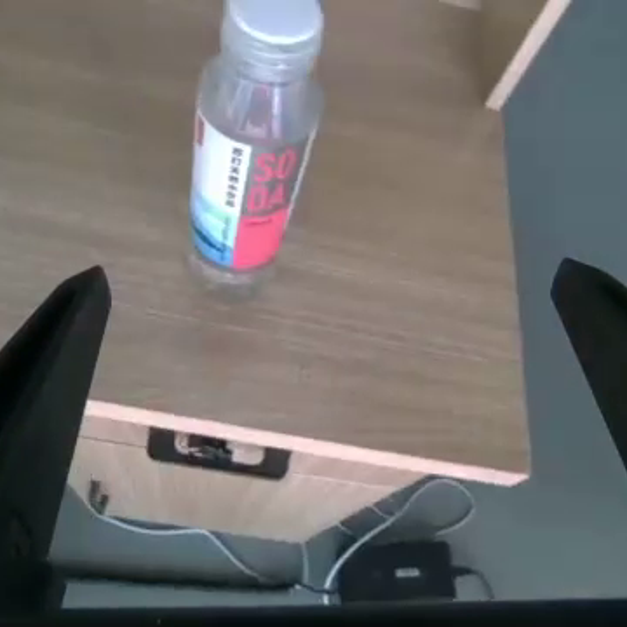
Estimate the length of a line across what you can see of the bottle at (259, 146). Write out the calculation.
Actual span ≈ 5.4 cm
Opposite edges: (193, 141), (310, 151)
Span in the image = sqrt((310 - 193)^2 + (151 - 141)^2) = 117 px
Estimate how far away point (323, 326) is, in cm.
37.8
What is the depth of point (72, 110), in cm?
42.9
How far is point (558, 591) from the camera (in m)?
1.082
